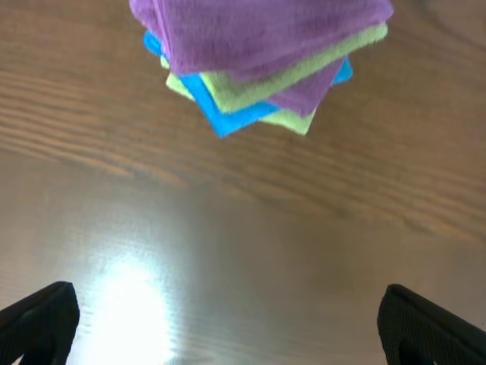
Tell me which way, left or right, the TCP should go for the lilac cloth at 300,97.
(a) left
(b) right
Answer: b
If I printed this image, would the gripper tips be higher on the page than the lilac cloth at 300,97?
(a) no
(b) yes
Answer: a
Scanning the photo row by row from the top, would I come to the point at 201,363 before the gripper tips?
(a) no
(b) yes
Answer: a
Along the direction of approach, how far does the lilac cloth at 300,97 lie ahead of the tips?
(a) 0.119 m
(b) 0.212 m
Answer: b
